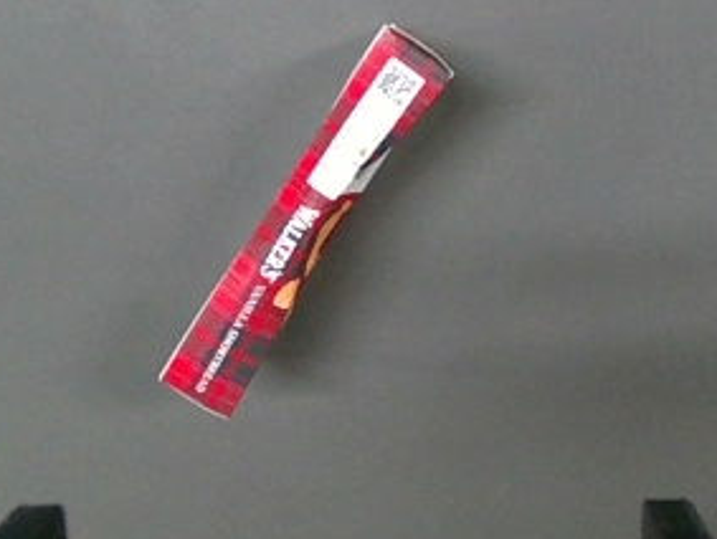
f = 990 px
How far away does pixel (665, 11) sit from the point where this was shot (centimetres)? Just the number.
53.0

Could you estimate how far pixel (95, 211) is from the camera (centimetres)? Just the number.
57.3

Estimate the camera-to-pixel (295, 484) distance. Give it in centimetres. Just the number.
60.6

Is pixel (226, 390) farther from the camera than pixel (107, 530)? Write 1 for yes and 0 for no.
0

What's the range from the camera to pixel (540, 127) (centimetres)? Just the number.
54.8

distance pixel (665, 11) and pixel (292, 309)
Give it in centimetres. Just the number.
26.9

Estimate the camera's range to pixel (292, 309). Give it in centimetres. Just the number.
56.7

